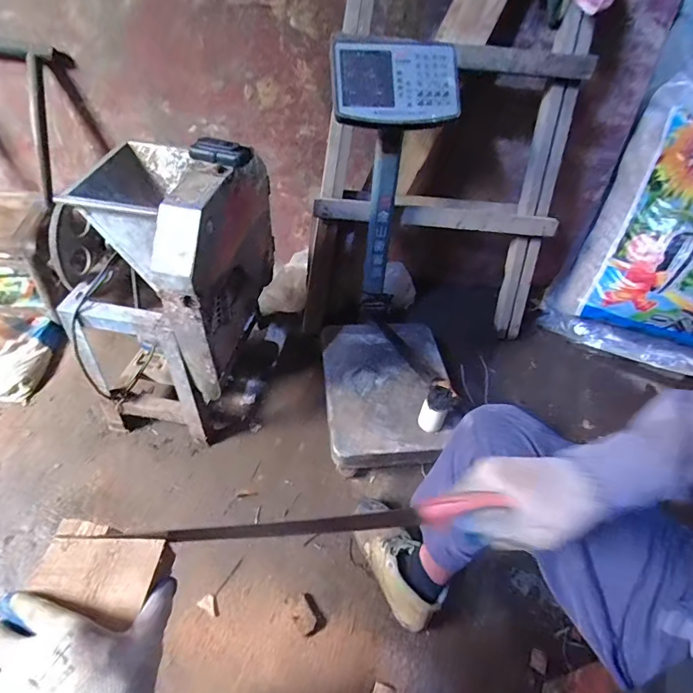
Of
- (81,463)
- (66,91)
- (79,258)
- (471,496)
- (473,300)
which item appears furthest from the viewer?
(473,300)

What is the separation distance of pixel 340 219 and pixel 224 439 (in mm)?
630

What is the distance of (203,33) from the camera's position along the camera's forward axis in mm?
1105

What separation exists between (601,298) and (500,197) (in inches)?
16.35

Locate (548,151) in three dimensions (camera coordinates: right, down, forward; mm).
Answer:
(528, -508, 1114)

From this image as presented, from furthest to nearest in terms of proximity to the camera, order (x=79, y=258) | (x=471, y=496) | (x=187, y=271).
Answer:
(x=79, y=258) > (x=187, y=271) > (x=471, y=496)

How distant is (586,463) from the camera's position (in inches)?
14.26

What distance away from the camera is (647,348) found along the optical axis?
1.244m

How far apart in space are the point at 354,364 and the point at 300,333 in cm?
29.8

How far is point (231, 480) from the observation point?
0.986 m

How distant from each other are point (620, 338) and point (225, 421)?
1.153 meters

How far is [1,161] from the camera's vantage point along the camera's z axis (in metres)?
1.239

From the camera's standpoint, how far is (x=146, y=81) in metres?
1.150

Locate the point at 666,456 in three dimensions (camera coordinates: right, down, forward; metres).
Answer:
(0.258, 0.089, 0.344)

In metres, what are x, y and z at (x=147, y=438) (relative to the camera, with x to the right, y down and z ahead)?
(-0.491, 0.227, 1.055)

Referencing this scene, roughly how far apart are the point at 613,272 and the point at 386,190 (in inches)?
26.90

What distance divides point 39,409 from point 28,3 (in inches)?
40.84

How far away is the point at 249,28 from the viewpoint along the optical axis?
1.097m

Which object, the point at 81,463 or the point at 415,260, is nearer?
the point at 81,463

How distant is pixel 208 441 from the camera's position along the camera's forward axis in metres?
1.040

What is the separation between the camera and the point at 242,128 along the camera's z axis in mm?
1227

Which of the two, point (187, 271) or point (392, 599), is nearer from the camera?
point (187, 271)

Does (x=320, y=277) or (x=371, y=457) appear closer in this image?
(x=371, y=457)
